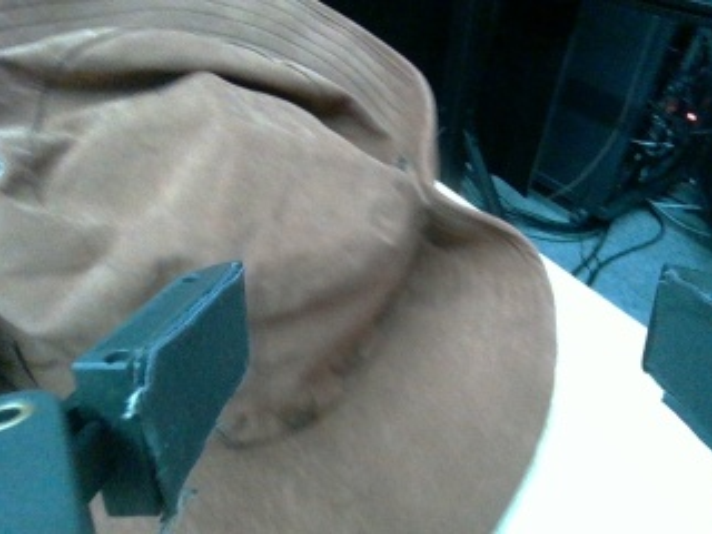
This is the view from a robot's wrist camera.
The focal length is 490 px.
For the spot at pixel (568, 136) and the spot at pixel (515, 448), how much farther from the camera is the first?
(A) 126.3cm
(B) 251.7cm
(A)
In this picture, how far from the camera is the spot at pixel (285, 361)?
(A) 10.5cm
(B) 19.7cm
(B)
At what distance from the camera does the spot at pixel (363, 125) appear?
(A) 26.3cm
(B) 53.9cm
(A)
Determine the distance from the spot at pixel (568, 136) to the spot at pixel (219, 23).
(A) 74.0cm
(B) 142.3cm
(B)
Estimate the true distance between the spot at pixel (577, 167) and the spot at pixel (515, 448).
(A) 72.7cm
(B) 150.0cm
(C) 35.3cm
(B)
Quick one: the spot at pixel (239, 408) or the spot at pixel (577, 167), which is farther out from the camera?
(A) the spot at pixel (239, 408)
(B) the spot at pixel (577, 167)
(B)
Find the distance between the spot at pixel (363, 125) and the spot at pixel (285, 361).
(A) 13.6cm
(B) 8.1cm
(A)
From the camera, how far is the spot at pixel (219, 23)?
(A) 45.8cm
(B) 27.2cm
(B)
